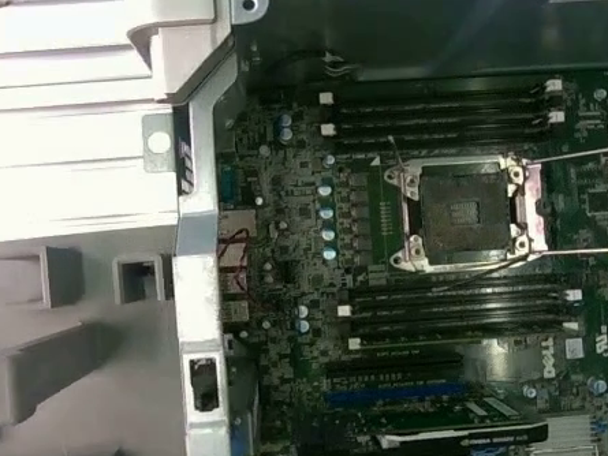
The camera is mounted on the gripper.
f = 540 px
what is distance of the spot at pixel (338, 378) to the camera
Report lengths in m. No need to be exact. 0.35 meters
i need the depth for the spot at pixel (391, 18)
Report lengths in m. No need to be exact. 0.26 meters
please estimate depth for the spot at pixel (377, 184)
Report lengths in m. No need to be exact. 0.36 meters
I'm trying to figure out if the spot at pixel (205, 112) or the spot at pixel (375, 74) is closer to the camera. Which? the spot at pixel (205, 112)
